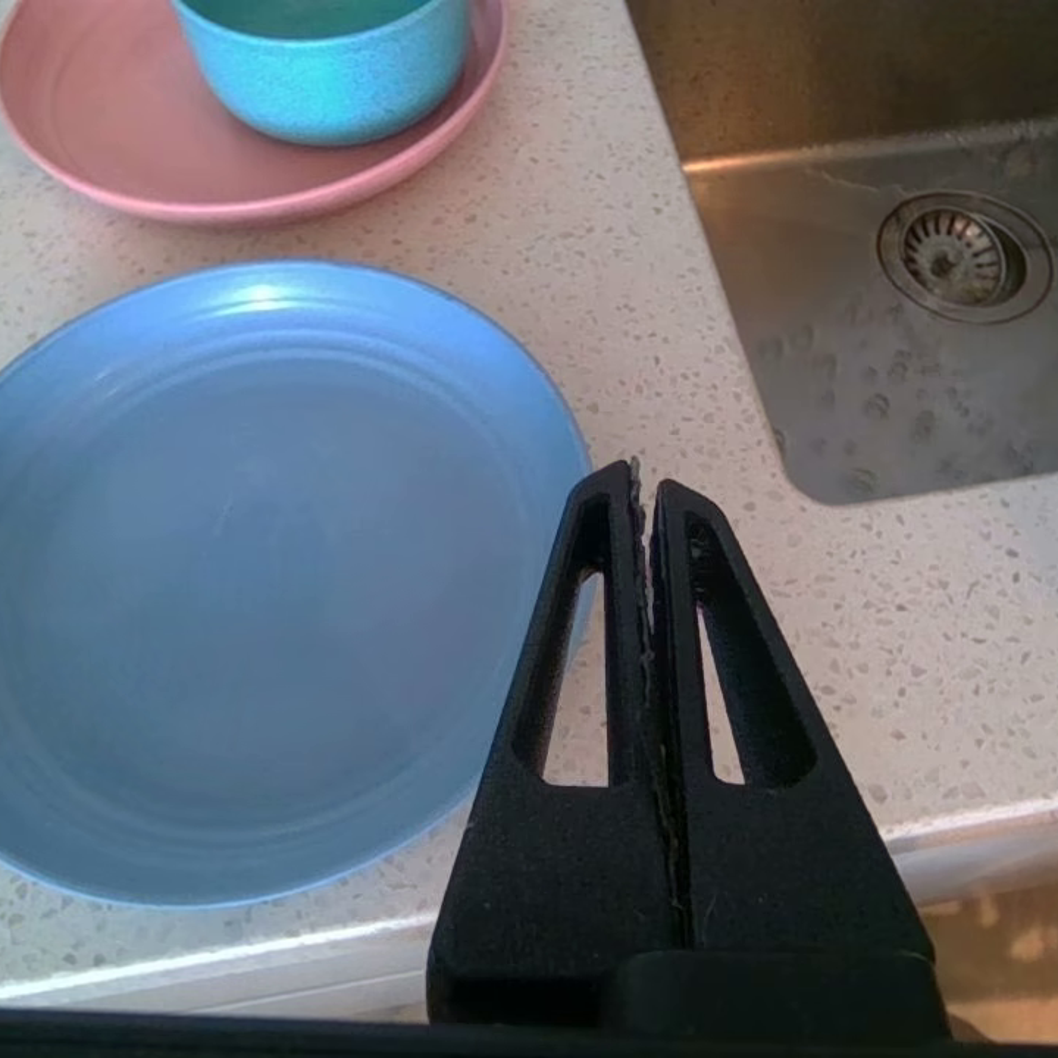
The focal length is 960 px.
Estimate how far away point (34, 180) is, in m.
0.38
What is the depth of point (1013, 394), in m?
0.61
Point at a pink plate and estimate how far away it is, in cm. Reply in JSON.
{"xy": [118, 119], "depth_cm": 38.7}
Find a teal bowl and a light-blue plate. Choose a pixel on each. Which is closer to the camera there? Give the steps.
Teal bowl: at (334, 71), depth ≈ 33.7 cm
Light-blue plate: at (222, 538), depth ≈ 29.9 cm
Depths: 29.9 < 33.7
Closer: light-blue plate
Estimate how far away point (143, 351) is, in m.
0.32
